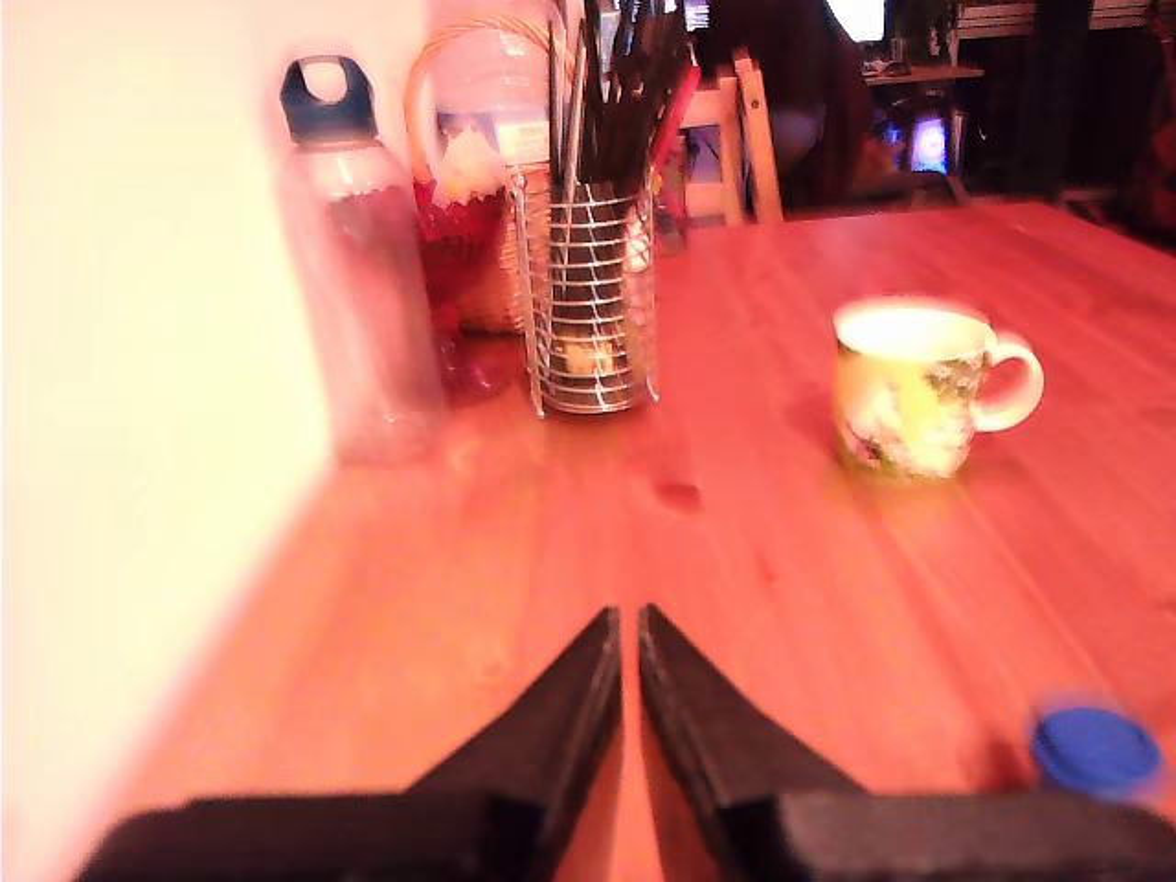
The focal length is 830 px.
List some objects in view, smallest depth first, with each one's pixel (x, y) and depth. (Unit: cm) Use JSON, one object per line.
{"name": "floral mug", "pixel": [910, 372], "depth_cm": 41.1}
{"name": "blue bottle cap", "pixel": [309, 118], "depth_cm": 45.5}
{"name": "clear water bottle", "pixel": [350, 214], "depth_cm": 47.6}
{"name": "pencil", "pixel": [570, 162], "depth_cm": 48.5}
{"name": "wire mesh utensil holder", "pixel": [587, 274], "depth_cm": 50.3}

